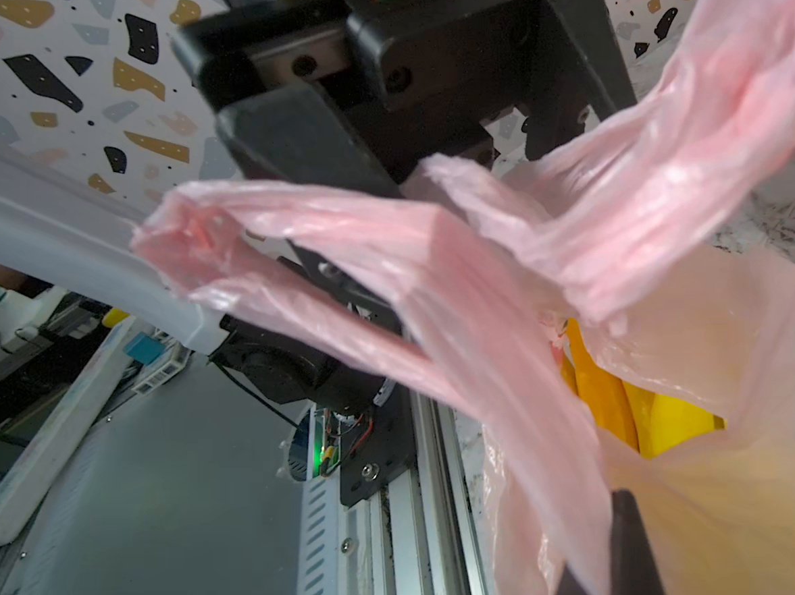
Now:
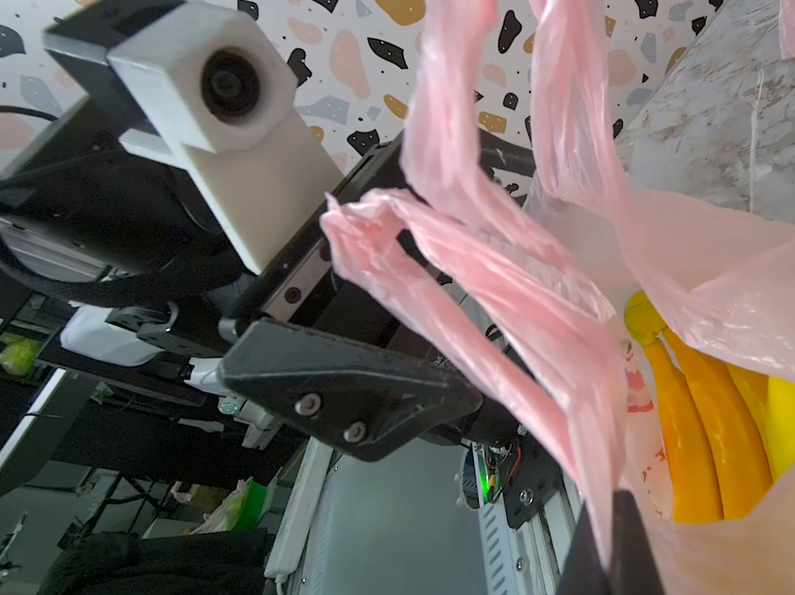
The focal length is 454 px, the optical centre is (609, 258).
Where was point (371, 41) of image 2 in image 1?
out of view
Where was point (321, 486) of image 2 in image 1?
[81, 438]
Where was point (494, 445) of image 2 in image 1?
[342, 412]
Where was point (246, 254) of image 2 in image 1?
moved
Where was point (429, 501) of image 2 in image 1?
[238, 469]
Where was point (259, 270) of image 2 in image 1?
moved
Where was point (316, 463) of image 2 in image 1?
[79, 408]
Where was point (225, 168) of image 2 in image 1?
moved
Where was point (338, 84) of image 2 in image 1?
out of view
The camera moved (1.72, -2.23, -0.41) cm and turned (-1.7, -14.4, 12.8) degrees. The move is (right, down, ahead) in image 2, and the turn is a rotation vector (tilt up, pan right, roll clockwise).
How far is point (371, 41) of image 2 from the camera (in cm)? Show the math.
Same point in image 1: out of view, so can't triangulate
Depth by eye ≈ 56.2 cm
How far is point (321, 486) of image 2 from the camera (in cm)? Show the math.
Same point in image 1: (81, 438)
Lens distortion: small, but non-square pixels can throw off triangulation
Depth by eye ≈ 78.8 cm
